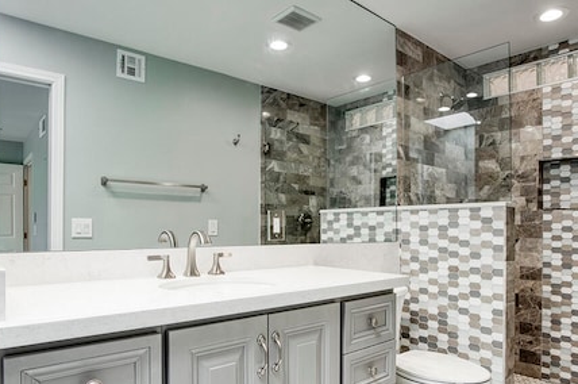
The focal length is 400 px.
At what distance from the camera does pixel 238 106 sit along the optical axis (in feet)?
6.46

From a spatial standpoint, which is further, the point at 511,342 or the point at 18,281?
the point at 511,342

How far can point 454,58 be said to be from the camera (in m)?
3.05

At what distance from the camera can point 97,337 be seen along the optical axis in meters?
0.95

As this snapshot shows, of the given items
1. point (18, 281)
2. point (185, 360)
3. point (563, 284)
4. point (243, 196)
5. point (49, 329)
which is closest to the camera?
point (49, 329)

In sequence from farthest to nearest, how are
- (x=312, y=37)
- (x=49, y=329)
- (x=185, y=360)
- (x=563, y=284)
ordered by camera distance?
(x=563, y=284) → (x=312, y=37) → (x=185, y=360) → (x=49, y=329)

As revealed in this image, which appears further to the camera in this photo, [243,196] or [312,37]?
[312,37]

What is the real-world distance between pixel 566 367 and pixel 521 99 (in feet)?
6.61

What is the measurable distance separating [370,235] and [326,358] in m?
1.20

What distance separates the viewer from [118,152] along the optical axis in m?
1.60

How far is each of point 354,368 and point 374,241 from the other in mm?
1114

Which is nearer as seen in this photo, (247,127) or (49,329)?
(49,329)

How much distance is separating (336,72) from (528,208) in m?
1.87

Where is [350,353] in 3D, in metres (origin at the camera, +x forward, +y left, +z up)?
(1.44, -0.23, -0.60)

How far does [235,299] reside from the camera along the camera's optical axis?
1135mm

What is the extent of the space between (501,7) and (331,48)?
107cm

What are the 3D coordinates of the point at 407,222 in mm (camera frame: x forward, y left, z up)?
(2563, -775, -202)

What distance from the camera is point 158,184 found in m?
1.68

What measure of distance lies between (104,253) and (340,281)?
906 millimetres

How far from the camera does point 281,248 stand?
2.06 m

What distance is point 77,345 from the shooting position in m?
0.91

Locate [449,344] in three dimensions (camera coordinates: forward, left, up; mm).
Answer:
(2345, -986, -936)

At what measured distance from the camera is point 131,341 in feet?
3.20
